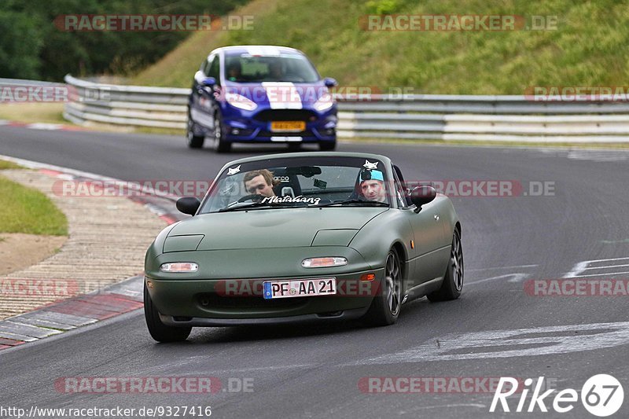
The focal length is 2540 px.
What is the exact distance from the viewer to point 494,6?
6900 centimetres

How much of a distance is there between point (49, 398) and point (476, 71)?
4874 centimetres

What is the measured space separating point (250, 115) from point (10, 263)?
19.3 metres

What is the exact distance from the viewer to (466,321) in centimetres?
1737

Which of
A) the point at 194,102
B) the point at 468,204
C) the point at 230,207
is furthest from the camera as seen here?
the point at 194,102

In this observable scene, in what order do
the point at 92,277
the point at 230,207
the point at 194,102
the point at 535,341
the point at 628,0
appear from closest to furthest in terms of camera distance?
the point at 535,341 < the point at 230,207 < the point at 92,277 < the point at 194,102 < the point at 628,0

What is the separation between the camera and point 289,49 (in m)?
47.6

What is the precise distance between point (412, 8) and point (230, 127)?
3110 centimetres

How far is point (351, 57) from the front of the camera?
2830 inches

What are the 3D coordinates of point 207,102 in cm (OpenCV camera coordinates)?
(-196, -195, 4631)

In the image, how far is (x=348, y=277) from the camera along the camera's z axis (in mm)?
16266

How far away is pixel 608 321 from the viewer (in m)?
16.5

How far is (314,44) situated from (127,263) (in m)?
53.6

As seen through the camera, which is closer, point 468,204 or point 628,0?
point 468,204

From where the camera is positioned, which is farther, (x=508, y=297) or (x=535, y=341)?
(x=508, y=297)

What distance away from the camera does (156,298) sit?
55.2ft

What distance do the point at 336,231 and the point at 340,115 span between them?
36.9 metres

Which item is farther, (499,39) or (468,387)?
(499,39)

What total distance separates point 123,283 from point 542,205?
9609mm

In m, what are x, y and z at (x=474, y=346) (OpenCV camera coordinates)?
(0.96, 0.82, 15.21)

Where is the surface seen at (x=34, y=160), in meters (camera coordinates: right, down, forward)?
(-4.76, -0.83, 43.25)

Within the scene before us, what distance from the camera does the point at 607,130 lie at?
4697cm

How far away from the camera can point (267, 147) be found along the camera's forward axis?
49437 millimetres
